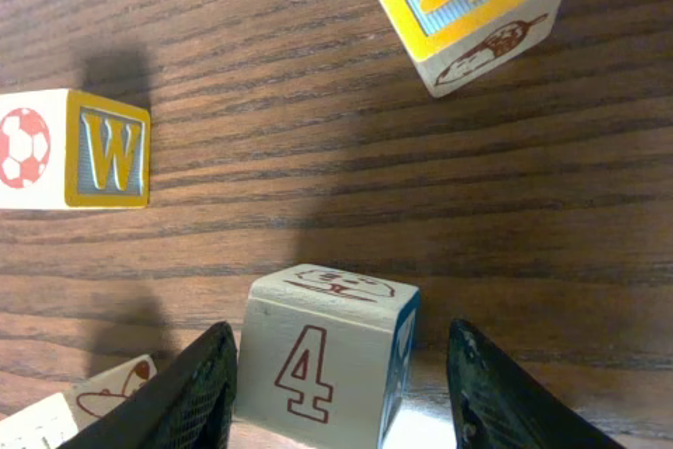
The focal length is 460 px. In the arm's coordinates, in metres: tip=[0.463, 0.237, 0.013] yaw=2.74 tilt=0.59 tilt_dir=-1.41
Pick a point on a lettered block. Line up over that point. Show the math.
Lettered block: at (65, 138)
Where the gripper would land: (332, 361)
Gap right in the image ≈ -0.065 m
Gap up in the image ≈ 0.048 m
Image right, in the arm's axes = (cos(yaw), sin(yaw)) = (cos(2.74), sin(2.74)) = (-0.920, 0.391)
Image up, in the arm's axes = (-sin(yaw), cos(yaw)) = (-0.391, -0.920)
Move = gap right · image right + gap up · image up = -0.065 · (-0.920, 0.391) + 0.048 · (-0.391, -0.920) = (0.041, -0.070) m
New position = tip + move = (0.463, 0.237) + (0.041, -0.070) = (0.504, 0.167) m
Distance to move = √(0.041² + (-0.070)²) = 0.081 m
Lined up to begin with (within 0.02 m)? 0.081 ≥ 0.02, so no
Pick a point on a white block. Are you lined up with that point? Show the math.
White block: at (59, 416)
Where the gripper would land: (332, 361)
Gap right in the image ≈ -0.066 m
Gap up in the image ≈ -0.017 m
Image right, in the arm's axes = (cos(yaw), sin(yaw)) = (cos(2.74), sin(2.74)) = (-0.920, 0.391)
Image up, in the arm's axes = (-sin(yaw), cos(yaw)) = (-0.391, -0.920)
Move = gap right · image right + gap up · image up = -0.066 · (-0.920, 0.391) + (-0.017) · (-0.391, -0.920) = (0.067, -0.010) m
New position = tip + move = (0.463, 0.237) + (0.067, -0.010) = (0.530, 0.227) m
Distance to move = √(0.067² + (-0.010)²) = 0.068 m
Lined up (within 0.02 m)? 0.068 ≥ 0.02, so no
